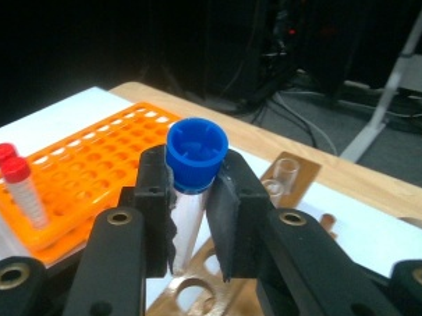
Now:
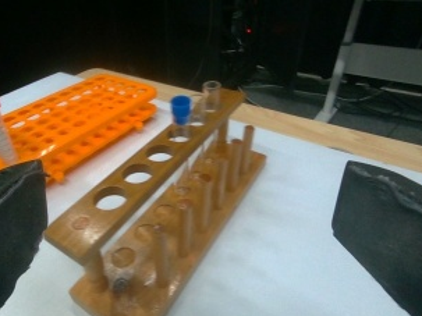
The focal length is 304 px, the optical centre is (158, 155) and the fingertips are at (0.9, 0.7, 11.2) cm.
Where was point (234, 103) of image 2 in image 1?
[311, 178]
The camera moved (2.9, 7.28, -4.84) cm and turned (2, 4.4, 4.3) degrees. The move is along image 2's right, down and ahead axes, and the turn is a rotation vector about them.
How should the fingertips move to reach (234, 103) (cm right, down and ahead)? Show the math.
Same point in image 1: (311, 178)
Lens distortion: small
Corrected for the turn = (311, 178) rotated by (-2, -4.4, -4.3) degrees = (285, 177)
Disparity in y = 177 − 103 = 74 px
Pixels from centre = 177 − 155 = 22 px
Depth = (focal length × move down − pixels from centre × move ahead) ÷ disparity = (304 × 7.28 − 22 × (-4.84)) ÷ 74 = (2213.12 − (-106.48)) ÷ 74 = 2319.6 ÷ 74 = 31.3 cm
Right of the camera = (x − centre x) × depth ÷ focal length = (234 − 158) × 31.3 ÷ 304 = 7.8 cm
Down from the camera = (y − centre y) × depth ÷ focal length = (103 − 155) × 31.3 ÷ 304 = -5.4 cm
From the fingertips = (right, down, depth) − fingertips = (7.8, -5.4, 31.3) − (0.9, 0.7, 11.2) = (6.9, -6.1, 20.1) cm
If I closed now, would that point be between the fingertips? no
